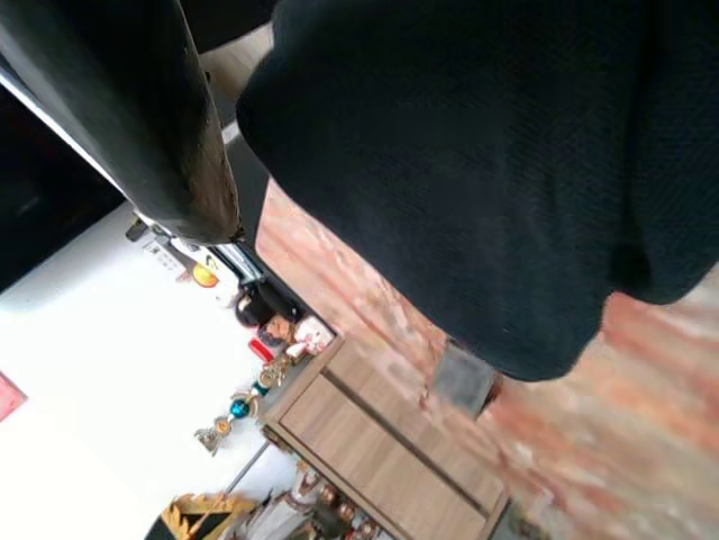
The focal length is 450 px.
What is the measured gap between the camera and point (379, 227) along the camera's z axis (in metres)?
0.094

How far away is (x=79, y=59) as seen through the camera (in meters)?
0.063

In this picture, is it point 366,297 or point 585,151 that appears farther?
point 366,297

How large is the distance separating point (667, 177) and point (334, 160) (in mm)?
56

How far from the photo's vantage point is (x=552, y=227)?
0.243 ft

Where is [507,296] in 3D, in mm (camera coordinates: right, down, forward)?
(31, 4, 92)

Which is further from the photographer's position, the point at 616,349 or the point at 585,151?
the point at 616,349

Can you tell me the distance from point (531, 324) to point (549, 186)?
0.037 m

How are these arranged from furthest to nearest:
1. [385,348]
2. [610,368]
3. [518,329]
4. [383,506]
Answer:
[383,506] > [385,348] > [610,368] > [518,329]

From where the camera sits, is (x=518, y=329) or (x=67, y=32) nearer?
(x=67, y=32)

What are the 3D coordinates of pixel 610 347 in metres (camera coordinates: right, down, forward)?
(0.157, 0.045, 0.277)

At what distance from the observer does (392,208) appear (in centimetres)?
8.9

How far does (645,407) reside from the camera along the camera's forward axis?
0.298 metres

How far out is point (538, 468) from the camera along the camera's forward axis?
54.7 centimetres

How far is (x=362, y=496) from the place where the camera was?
43.01 inches

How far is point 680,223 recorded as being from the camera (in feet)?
0.222

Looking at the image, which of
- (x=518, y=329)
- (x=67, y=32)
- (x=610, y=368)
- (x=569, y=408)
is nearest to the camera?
(x=67, y=32)

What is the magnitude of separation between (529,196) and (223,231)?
2.86 inches

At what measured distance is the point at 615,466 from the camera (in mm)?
406

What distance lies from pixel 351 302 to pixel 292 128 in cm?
50.8

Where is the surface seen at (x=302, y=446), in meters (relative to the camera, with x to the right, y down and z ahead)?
(-0.137, 0.420, 1.094)

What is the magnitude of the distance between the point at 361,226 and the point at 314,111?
2.5 cm

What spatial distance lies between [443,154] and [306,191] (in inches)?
1.32
